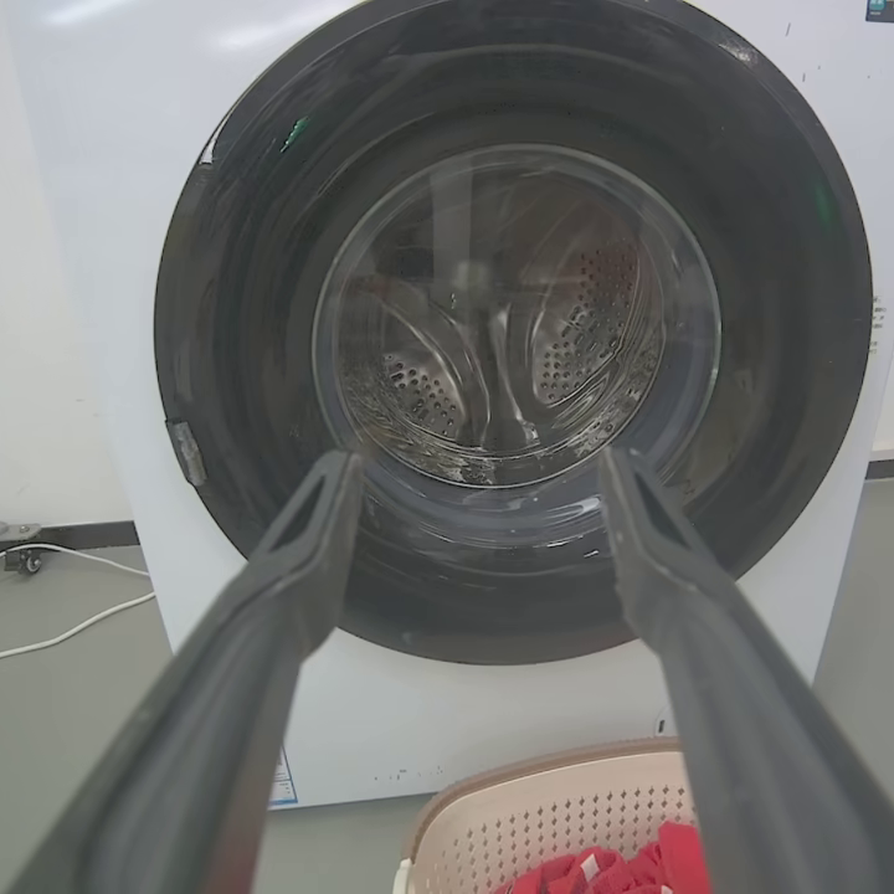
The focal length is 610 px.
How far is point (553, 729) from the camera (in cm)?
60.9
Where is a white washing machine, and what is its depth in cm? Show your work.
Pixel: (482, 234)
Opposite edges: (106, 402), (878, 402)
Size in the image = 878 - 106 = 772 px
Real size ~ 59.8 cm
Depth = focal length * real size / size in the image = 610 * 59.8 / 772 = 47.3 cm
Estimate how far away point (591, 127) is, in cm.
38.1
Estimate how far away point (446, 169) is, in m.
0.407
